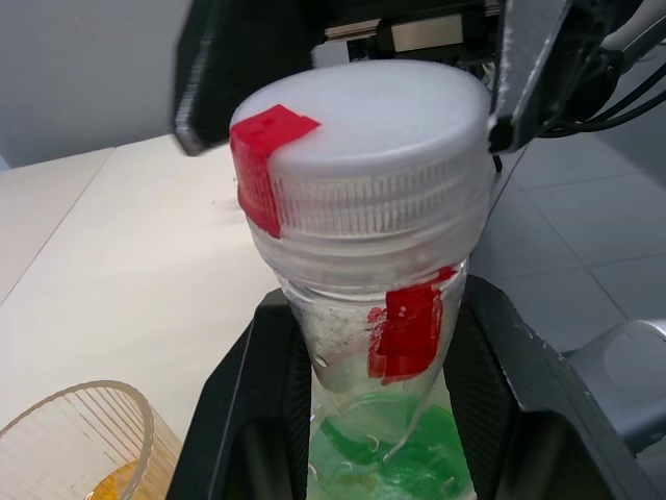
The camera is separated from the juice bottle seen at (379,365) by 6.6 cm.
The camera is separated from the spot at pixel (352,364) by 6.8 cm.
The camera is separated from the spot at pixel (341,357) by 6.8 cm.
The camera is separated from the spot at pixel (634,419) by 31.8 cm.
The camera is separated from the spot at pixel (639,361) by 33.2 cm.
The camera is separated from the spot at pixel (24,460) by 15.4 cm.
